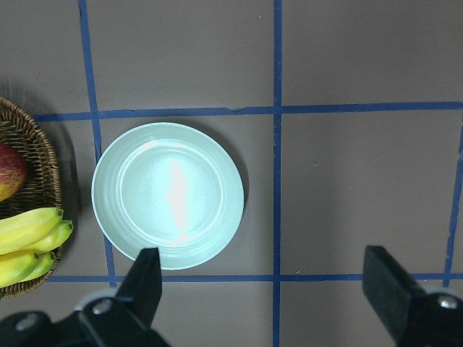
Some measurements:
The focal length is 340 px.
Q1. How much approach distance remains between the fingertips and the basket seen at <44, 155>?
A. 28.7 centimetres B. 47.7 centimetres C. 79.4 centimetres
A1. A

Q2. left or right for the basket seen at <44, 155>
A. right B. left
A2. B

